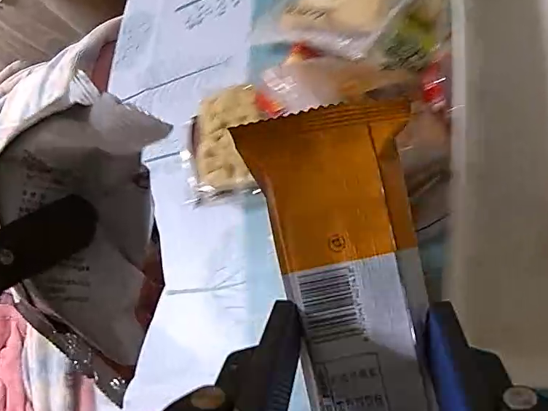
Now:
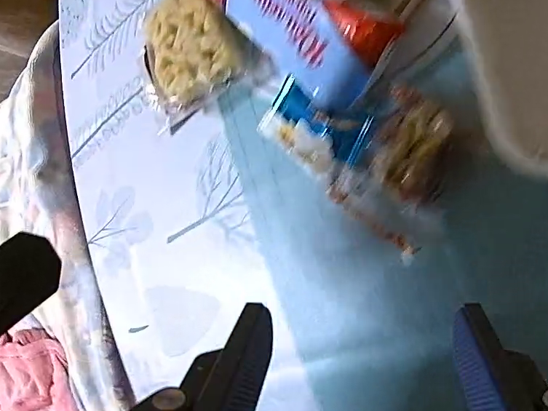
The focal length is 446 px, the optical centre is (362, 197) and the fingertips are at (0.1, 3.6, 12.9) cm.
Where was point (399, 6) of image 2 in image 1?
[415, 187]
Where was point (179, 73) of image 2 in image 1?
[219, 168]
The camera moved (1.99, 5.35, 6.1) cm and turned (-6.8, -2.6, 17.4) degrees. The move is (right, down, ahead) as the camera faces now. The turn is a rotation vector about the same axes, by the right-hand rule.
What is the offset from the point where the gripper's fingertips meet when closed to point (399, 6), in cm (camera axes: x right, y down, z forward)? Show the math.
Match in image 1: (415, 187)
Lens distortion: too large to triangulate
Estimated depth ≈ 22.5 cm
Right of the camera ≈ 2.0 cm
Down from the camera ≈ -10.3 cm
Offset = (right, down, depth) - fingertips = (2.0, -10.3, 22.5) - (0.1, 3.6, 12.9) = (1.9, -13.9, 9.6) cm
Between the fingers? no
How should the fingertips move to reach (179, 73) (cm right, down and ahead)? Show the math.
Match in image 1: (219, 168)
Lens distortion: too large to triangulate
Estimated depth ≈ 27.5 cm
Right of the camera ≈ -12.4 cm
Down from the camera ≈ -8.3 cm
Offset = (right, down, depth) - fingertips = (-12.4, -8.3, 27.5) - (0.1, 3.6, 12.9) = (-12.5, -11.9, 14.6) cm
Between the fingers? no
